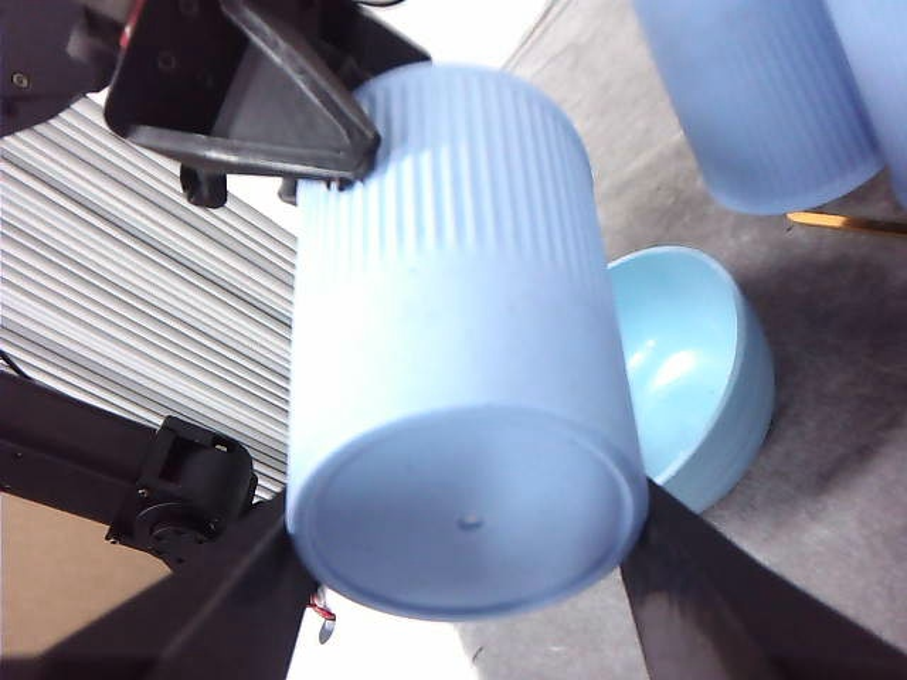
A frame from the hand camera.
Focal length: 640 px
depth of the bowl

Around 27.7 cm.

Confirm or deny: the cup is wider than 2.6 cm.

Yes.

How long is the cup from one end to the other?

Around 9.9 cm.

